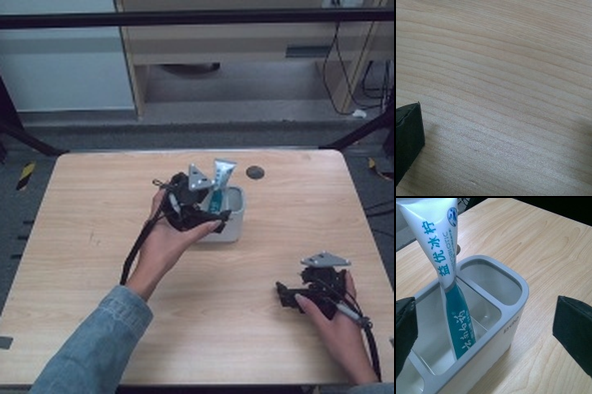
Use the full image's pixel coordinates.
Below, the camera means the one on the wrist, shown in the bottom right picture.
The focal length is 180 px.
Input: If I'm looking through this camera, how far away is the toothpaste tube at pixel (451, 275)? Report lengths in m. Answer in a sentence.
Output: The z-distance from the camera to the toothpaste tube at pixel (451, 275) is 0.128 metres.
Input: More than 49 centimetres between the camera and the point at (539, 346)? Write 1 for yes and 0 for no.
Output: 0
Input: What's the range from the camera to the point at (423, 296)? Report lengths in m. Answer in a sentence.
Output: The point at (423, 296) appears at a camera distance of 0.155 metres.
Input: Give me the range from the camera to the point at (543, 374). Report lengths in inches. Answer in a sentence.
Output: The range from the camera to the point at (543, 374) is 8.9 inches.
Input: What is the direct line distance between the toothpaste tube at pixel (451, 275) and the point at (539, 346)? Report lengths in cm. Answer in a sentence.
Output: A straight line from the toothpaste tube at pixel (451, 275) to the point at (539, 346) would be 17.0 centimetres long.
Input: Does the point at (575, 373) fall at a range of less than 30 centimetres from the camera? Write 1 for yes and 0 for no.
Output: 1
